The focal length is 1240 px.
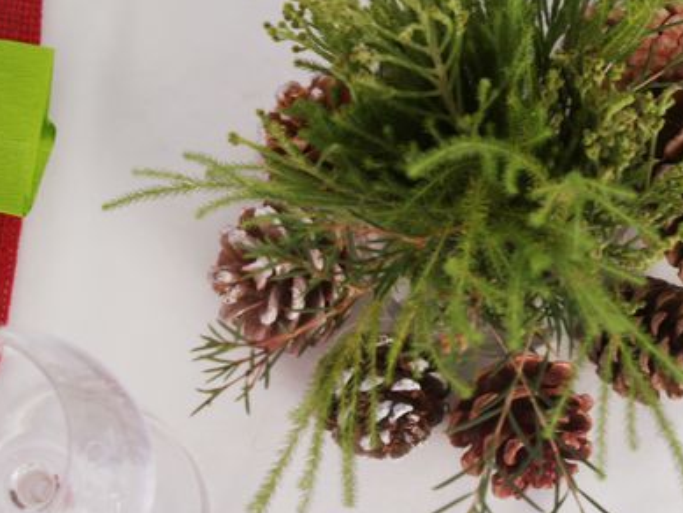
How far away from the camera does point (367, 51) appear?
519 mm

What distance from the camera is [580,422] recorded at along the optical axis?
2.05ft

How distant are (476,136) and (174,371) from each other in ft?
1.06

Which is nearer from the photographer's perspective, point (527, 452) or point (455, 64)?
point (455, 64)

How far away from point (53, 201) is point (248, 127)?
122mm

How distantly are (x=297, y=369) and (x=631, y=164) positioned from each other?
9.8 inches

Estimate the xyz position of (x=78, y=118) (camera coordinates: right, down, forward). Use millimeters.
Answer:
(-154, -82, 761)

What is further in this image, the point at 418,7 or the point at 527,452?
the point at 527,452

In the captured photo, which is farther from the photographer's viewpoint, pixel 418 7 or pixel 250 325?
pixel 250 325

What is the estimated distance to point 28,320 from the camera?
0.76m

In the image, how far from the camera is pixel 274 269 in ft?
2.03

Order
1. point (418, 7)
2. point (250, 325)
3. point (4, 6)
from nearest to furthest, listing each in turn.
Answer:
1. point (418, 7)
2. point (250, 325)
3. point (4, 6)

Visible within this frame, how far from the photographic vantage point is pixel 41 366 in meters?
0.62

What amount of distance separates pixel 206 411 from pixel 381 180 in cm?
25

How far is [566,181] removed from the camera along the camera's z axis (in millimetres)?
465

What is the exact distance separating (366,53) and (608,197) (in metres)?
0.12

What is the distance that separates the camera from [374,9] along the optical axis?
52 centimetres

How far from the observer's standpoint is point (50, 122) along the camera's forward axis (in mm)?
748

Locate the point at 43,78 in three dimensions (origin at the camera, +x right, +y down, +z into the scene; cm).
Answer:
(-16, -10, 70)

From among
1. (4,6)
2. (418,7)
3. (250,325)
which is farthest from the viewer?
(4,6)

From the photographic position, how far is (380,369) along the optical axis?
65 centimetres

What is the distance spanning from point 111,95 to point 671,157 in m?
0.34

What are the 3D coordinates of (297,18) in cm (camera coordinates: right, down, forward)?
(-2, -10, 53)
